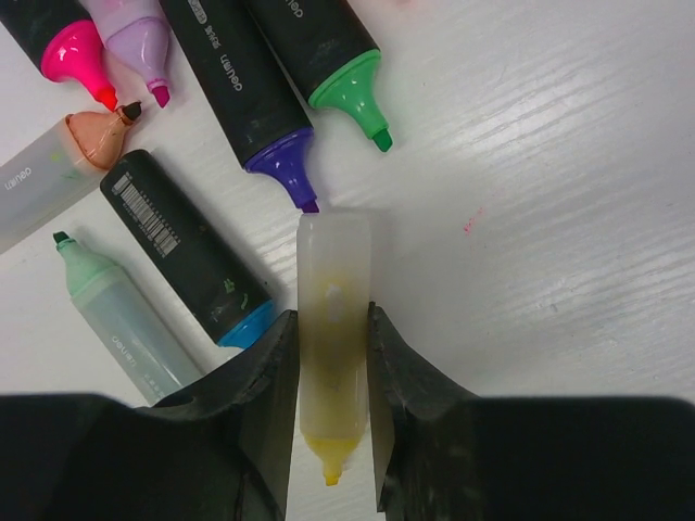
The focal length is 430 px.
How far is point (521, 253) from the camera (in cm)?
14.1
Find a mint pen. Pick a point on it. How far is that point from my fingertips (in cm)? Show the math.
Where the fingertips would meet: at (334, 319), depth ≈ 14.9 cm
Mint pen: at (104, 295), depth ≈ 16.3 cm
Forward = object depth − fingertip depth = 16.3 − 14.9 = 1.4 cm
Right of the fingertips ≈ -8.9 cm
Down from the fingertips ≈ -0.7 cm
Distance = √(forward² + right² + down²) = √(1.4² + (-8.9)² + (-0.7)²) = 9.0 cm
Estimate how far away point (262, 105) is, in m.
0.134
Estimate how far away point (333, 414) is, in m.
0.144
